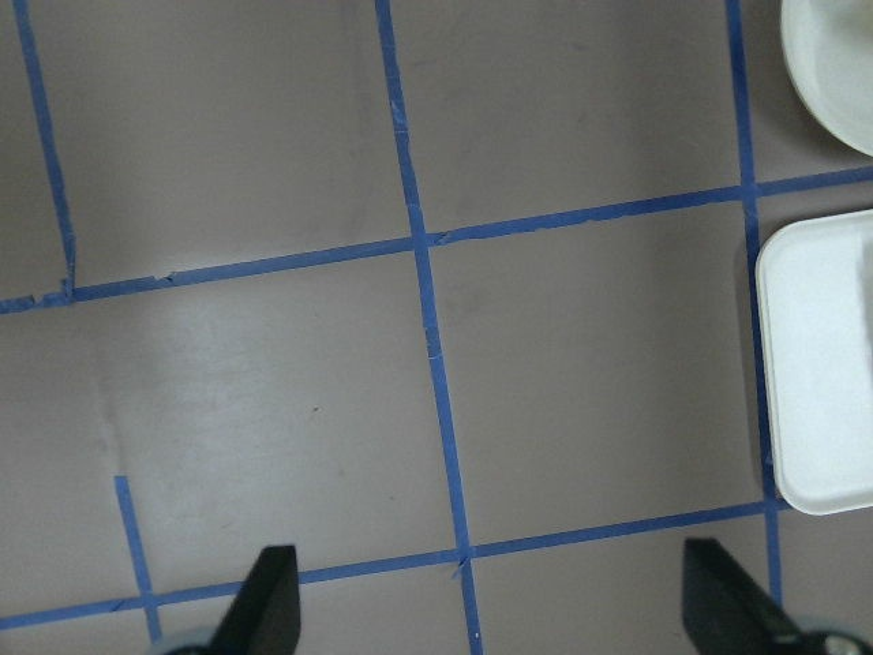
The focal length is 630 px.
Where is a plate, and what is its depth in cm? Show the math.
Position in the image: (813, 273)
Edges: (814, 220), (814, 513)
Size in the image = 513 − 220 = 293 px
Physical size ≈ 22.2 cm
Distance = focal length × physical size ÷ size in the image = 630 × 22.2 ÷ 293 = 47.7 cm
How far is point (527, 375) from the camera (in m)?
0.471
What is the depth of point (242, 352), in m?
0.464
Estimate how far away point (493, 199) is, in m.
0.453
